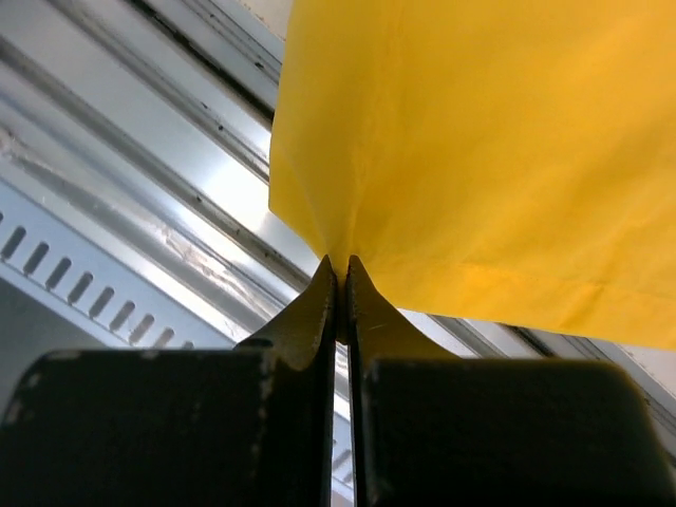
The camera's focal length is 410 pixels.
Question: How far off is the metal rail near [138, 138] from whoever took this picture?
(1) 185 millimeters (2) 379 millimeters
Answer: (1)

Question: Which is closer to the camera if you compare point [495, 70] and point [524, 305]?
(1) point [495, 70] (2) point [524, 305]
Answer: (1)

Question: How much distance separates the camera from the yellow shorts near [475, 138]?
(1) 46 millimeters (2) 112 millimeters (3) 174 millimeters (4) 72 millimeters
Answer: (3)

